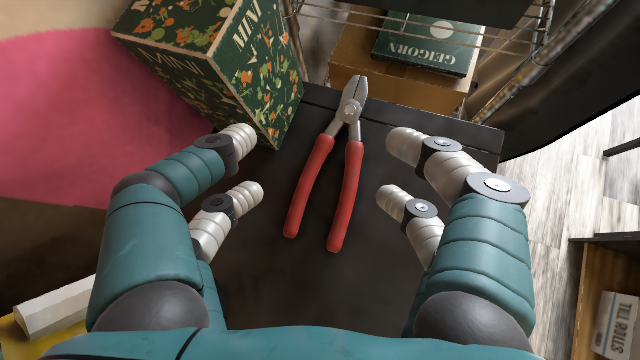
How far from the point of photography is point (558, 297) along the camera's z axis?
4.226 ft

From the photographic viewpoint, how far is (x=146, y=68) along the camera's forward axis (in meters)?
0.17

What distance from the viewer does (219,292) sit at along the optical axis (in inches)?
7.97

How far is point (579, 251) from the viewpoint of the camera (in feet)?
4.38

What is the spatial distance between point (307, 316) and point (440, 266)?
0.17 metres

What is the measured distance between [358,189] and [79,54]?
21.0 centimetres

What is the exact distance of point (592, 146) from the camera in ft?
4.85

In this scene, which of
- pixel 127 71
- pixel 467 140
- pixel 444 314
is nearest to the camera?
pixel 444 314

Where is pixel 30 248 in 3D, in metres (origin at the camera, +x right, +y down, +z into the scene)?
(-0.175, 0.041, 0.140)

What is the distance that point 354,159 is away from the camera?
21.1 cm

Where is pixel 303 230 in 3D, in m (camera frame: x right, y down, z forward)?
(-0.015, 0.047, 0.214)

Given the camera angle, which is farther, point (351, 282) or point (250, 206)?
point (351, 282)

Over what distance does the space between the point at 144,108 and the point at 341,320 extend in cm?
22.8

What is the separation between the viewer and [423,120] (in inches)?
9.01

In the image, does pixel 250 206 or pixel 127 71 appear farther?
pixel 127 71

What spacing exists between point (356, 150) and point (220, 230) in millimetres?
139

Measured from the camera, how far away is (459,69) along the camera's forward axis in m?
0.49

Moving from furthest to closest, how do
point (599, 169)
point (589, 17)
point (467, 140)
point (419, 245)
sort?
1. point (599, 169)
2. point (589, 17)
3. point (467, 140)
4. point (419, 245)

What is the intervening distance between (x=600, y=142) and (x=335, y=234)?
2.21 meters

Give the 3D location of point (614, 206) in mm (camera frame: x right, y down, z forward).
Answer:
(1741, 157, 1373)

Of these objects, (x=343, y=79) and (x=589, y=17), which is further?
(x=343, y=79)

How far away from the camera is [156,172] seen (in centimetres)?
7.9

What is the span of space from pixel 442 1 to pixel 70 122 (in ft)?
1.56
